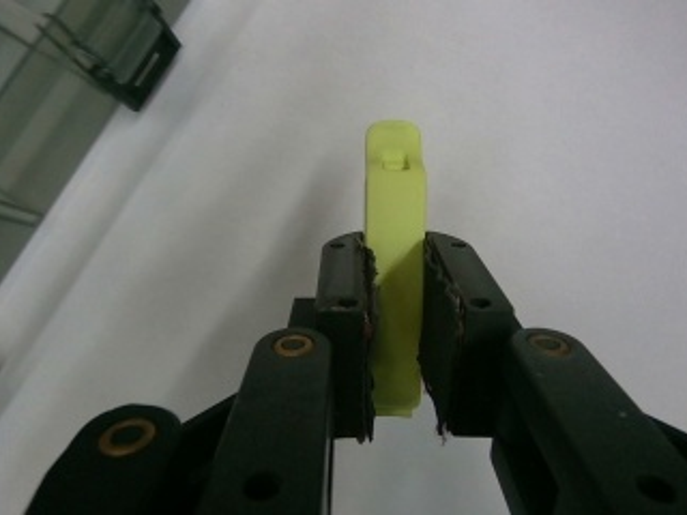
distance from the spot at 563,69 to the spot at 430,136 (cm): 5.2
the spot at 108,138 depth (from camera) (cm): 15.3
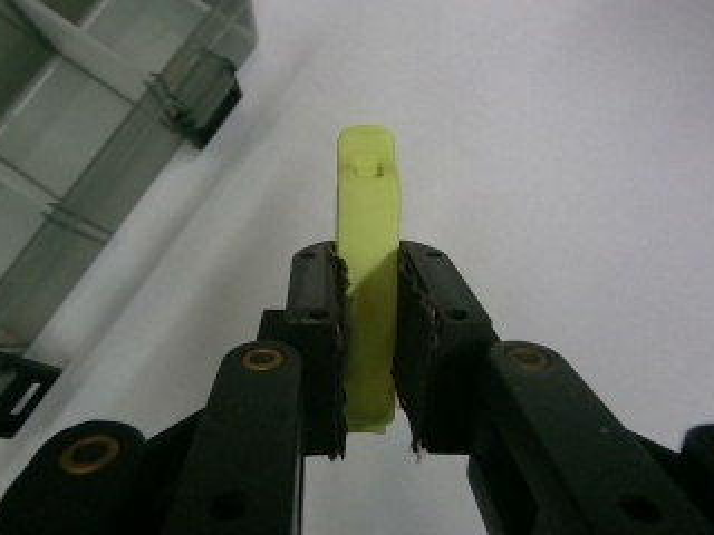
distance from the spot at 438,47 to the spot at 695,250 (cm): 12.6
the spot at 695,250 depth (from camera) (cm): 19.3
